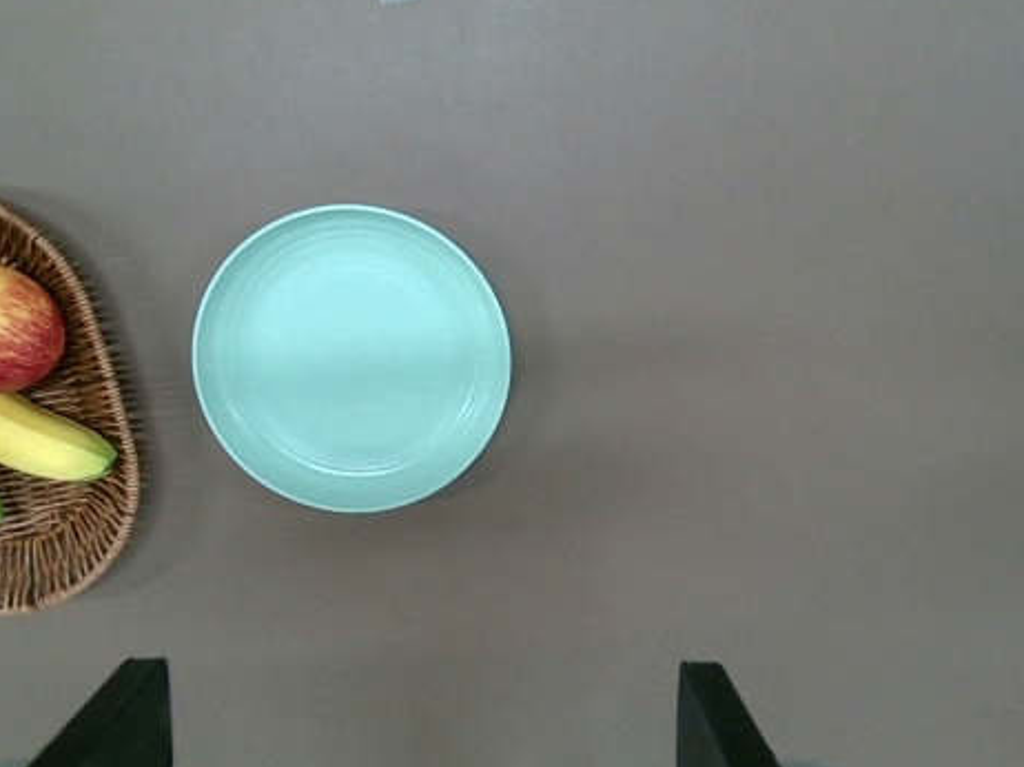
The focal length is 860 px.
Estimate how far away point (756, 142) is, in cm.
53.6
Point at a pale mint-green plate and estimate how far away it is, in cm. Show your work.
Location: (353, 358)
Edges: (193, 359), (510, 359)
Span in the image = 510 - 193 = 317 px
True span ≈ 19.9 cm
Distance = focal length * true span / span in the image = 860 * 19.9 / 317 = 54.0 cm
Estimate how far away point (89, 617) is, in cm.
59.8
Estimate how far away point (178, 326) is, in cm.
55.4
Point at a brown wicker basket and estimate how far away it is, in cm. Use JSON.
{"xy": [63, 533], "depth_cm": 57.0}
